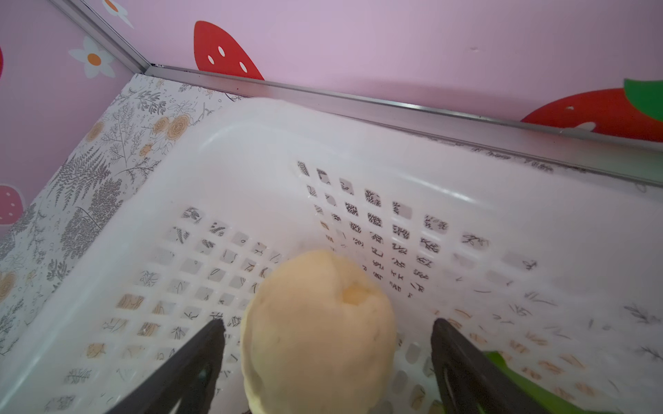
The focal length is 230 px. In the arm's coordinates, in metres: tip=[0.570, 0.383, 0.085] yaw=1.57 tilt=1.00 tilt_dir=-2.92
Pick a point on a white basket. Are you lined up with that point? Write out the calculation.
White basket: pixel (498, 246)
Where the gripper would land if it went straight down: (325, 333)
Offset right in the image ≈ 0.059 m
Offset up in the image ≈ 0.018 m
Image right, in the arm's axes = (cos(yaw), sin(yaw)) = (cos(1.57), sin(1.57)) = (0.001, 1.000)
Image up, in the arm's axes = (-sin(yaw), cos(yaw)) = (-1.000, 0.001)
Move = offset right × image right + offset up × image up = 0.059 × (0.001, 1.000) + 0.018 × (-1.000, 0.001) = (-0.018, 0.059) m
New position = tip + move = (0.570, 0.383) + (-0.018, 0.059) = (0.552, 0.442) m
Distance to move = √((-0.018)² + 0.059²) = 0.062 m
Lined up (within 0.02 m)? 0.062 ≥ 0.02, so no
